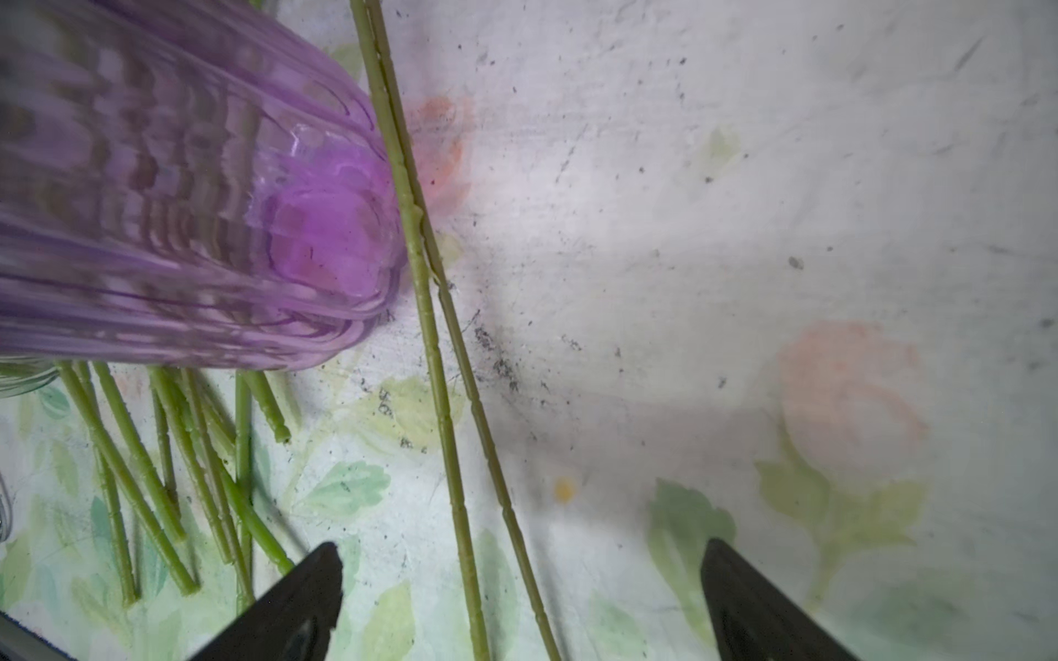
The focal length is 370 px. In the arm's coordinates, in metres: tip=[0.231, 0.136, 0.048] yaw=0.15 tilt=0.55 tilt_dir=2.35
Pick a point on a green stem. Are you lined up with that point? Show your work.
Green stem: at (101, 437)
Spot straight below the gripper: (561, 490)
Gap right in the picture ≈ -0.268 m
Gap up in the picture ≈ -0.004 m
Picture right, in the arm's axes = (cos(yaw), sin(yaw)) = (cos(0.15), sin(0.15)) = (0.989, 0.149)
Picture up, in the arm's axes = (-sin(yaw), cos(yaw)) = (-0.149, 0.989)
Move = gap right * picture right + gap up * picture up = -0.268 * (0.989, 0.149) + (-0.004) * (-0.149, 0.989) = (-0.264, -0.044) m
Target = tip + move = (0.231, 0.136) + (-0.264, -0.044) = (-0.033, 0.092) m
Length of the move = sqrt((-0.264)^2 + (-0.044)^2) = 0.268 m
Lined up (within 0.02 m)? 0.268 >= 0.02, so no
